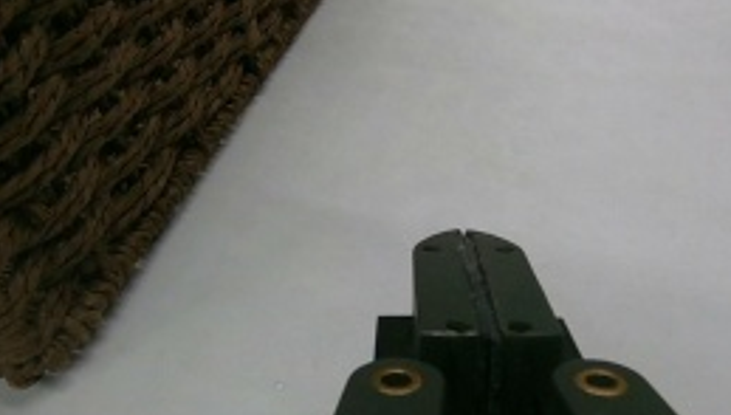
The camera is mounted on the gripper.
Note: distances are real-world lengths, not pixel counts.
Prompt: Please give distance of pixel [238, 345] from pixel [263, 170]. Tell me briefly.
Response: 7 centimetres or so.

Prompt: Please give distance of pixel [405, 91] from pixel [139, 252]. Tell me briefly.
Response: 11 centimetres or so.

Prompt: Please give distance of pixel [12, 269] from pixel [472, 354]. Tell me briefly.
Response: 10 centimetres or so.

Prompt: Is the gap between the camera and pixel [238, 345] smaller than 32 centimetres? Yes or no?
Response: Yes

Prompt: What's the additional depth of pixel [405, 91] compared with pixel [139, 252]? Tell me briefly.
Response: Estimated 6 centimetres.

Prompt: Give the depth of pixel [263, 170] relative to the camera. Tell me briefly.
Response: Pixel [263, 170] sits about 20 centimetres away.

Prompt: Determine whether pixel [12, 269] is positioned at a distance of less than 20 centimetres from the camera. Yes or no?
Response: Yes

